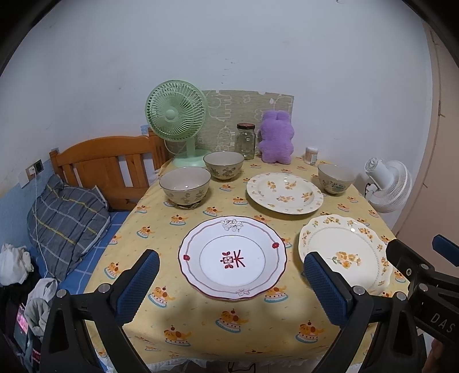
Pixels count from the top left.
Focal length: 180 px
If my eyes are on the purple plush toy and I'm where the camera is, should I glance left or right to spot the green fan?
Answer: left
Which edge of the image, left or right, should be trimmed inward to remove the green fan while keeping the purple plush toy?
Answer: left
